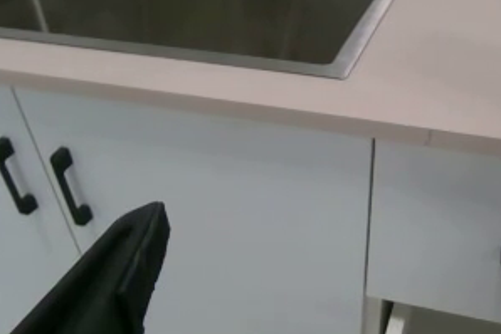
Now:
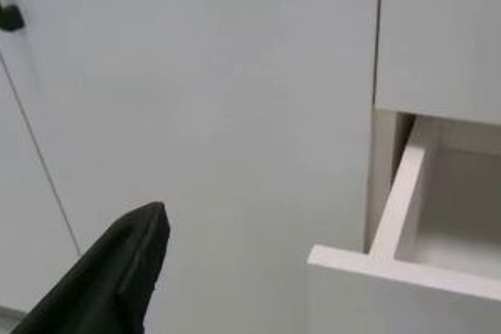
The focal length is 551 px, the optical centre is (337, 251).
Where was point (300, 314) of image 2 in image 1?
out of view
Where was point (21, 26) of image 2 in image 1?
[90, 219]
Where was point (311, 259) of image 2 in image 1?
out of view
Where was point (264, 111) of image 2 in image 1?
[280, 289]
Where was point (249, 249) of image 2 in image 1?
out of view
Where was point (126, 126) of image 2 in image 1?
[170, 286]
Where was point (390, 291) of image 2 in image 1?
out of view
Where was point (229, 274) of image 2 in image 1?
out of view
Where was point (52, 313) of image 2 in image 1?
on the gripper
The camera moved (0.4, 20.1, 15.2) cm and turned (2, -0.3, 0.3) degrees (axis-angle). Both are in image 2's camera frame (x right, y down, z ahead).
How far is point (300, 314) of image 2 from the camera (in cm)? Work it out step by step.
Same point in image 1: out of view, so can't triangulate
Estimated depth ≈ 67.9 cm
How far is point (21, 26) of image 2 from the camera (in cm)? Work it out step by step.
Same point in image 1: (90, 219)
Lens distortion: small
Corrected for the turn = (90, 219) rotated by (-2, 0.3, -0.3) degrees = (94, 240)
Shift in y = 240 - 26 = 214 px
Pixels from centre = 240 - 251 = -11 px
Depth = (focal length × move down - pixels from centre × move ahead) / shift = (551 × 20.1 - (-11) × 15.2) / 214 = (11075.1 - (-167.2)) / 214 = 11242.3 / 214 = 52.5 cm
